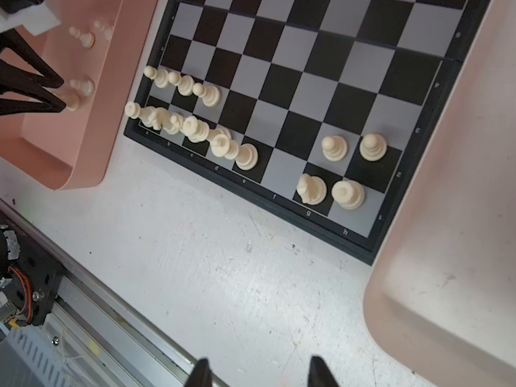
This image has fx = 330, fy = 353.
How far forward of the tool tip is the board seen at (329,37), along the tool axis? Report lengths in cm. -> 18.7 centimetres.
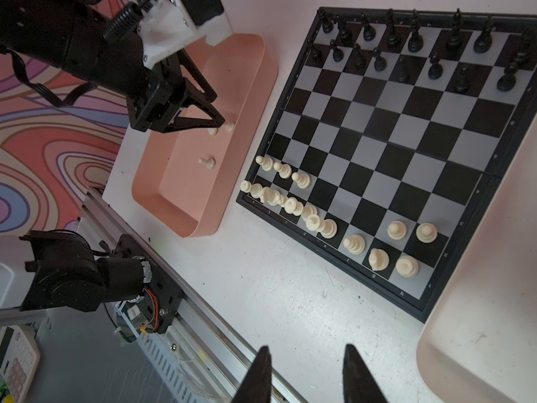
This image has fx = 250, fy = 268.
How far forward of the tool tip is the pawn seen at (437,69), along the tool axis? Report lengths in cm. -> 19.1 centimetres.
